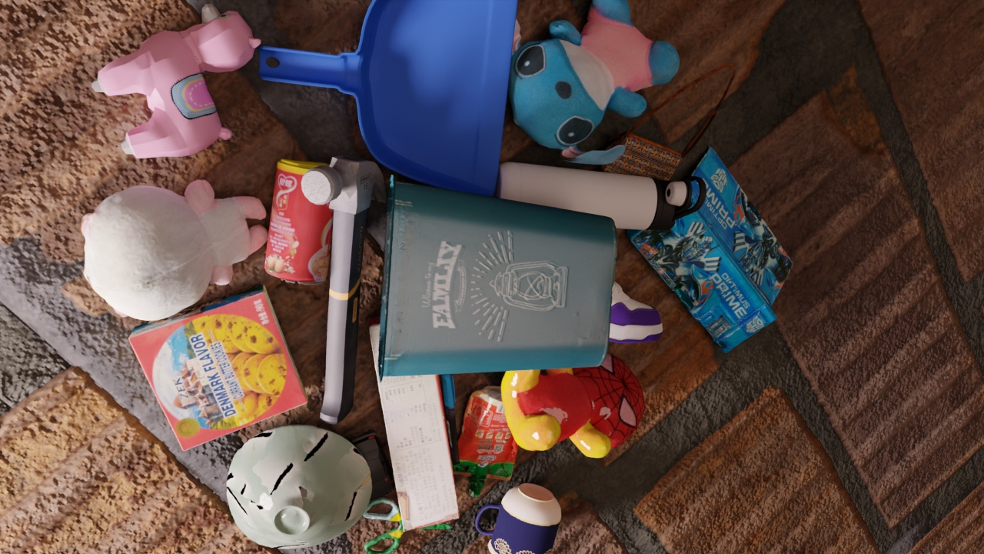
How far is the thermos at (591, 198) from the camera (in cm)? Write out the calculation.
Edges: (498, 188), (702, 206)
Physical span across the view ≈ 23.9 cm
Apparent span = √((702 − 498)² + (206 − 188)²) = 205 px
Focal length ≈ 710 px
Depth = focal length × physical span / apparent span = 710 × 23.9 / 205 = 82.8 cm
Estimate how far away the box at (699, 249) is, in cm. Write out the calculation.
Edges: (629, 230), (729, 350)
Physical span across the view ≈ 21.0 cm
Apparent span = √((729 − 629)² + (350 − 230)²) = 156 px
Depth = focal length × physical span / apparent span = 710 × 21.0 / 156 = 95.6 cm
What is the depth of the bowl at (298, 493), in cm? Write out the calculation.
Edges: (225, 486), (372, 486)
Physical span across the view ≈ 17.0 cm
Apparent span = 372 − 225 = 147 px
Depth = focal length × physical span / apparent span = 710 × 17.0 / 147 = 82.1 cm
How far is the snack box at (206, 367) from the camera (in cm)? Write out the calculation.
Edges: (153, 393), (286, 342)
Physical span across the view ≈ 15.6 cm
Apparent span = √((286 − 153)² + (393 − 342)²) = 142 px
Depth = focal length × physical span / apparent span = 710 × 15.6 / 142 = 78.0 cm
